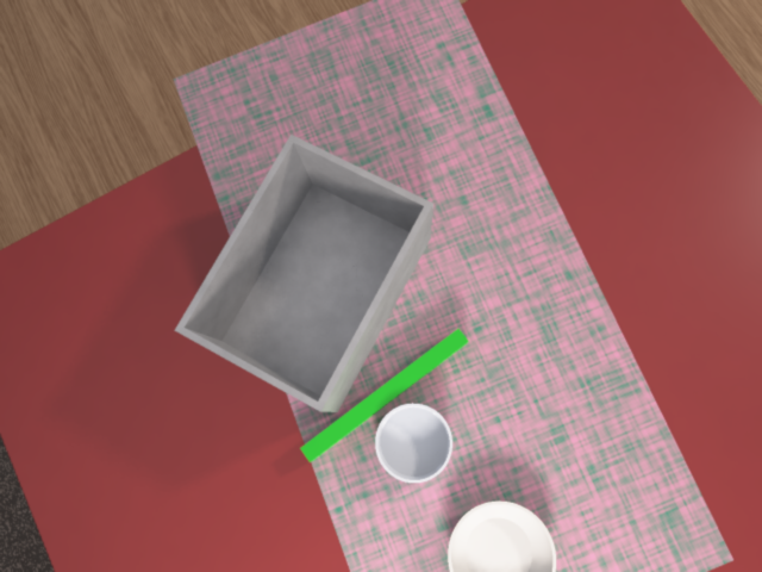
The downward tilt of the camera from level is 78 deg.
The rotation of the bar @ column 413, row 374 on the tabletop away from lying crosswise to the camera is 37 deg.
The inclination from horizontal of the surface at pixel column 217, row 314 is 90 deg.
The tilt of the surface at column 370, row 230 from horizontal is 0 deg.
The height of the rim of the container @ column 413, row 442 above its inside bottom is 2.4 centimeters.
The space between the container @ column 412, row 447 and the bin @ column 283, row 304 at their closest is 4.3 centimeters.
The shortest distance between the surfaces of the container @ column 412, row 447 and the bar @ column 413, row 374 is 0.8 centimeters.
